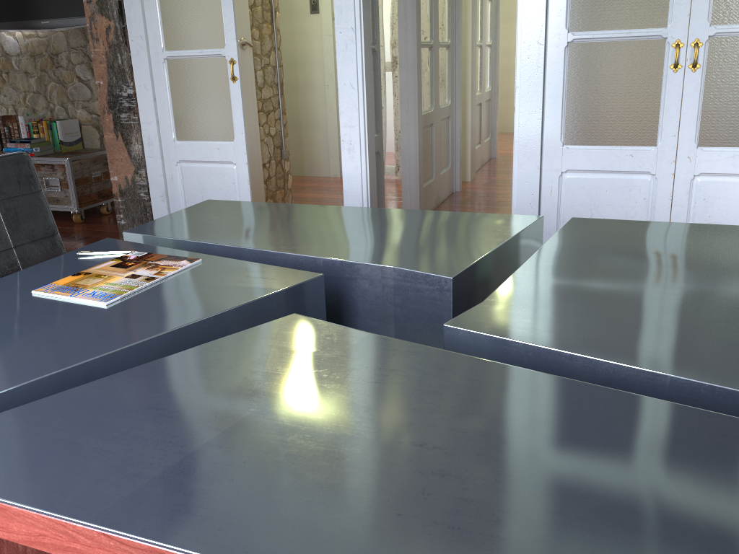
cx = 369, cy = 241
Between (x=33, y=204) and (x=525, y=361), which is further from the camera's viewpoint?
(x=33, y=204)

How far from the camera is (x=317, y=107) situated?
606cm

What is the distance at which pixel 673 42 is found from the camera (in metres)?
2.42

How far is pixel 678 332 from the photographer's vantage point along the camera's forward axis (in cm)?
108

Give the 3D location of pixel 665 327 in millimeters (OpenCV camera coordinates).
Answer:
(513, 149, 1107)

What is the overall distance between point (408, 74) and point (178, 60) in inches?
57.1

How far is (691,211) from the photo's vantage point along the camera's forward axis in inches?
101

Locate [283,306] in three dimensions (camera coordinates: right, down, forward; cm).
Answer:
(-18, 14, 137)

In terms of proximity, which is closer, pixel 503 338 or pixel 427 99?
pixel 503 338

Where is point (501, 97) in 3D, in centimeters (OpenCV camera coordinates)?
(183, -201, 890)

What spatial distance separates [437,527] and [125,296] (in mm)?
924

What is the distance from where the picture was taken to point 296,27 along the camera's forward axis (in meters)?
5.91

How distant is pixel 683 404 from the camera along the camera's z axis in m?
0.95

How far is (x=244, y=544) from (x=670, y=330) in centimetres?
80

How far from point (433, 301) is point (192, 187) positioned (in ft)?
7.47

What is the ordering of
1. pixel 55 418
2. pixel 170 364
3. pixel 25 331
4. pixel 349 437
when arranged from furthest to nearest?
pixel 25 331 > pixel 170 364 > pixel 55 418 > pixel 349 437

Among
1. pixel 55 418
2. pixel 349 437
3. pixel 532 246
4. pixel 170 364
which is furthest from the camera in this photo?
pixel 532 246

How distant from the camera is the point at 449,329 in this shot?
1149 millimetres

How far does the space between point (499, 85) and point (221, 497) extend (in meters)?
8.73

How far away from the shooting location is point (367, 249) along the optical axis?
161 centimetres

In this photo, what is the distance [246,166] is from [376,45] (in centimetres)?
91

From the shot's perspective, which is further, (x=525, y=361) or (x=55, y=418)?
(x=525, y=361)

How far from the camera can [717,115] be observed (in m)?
2.45
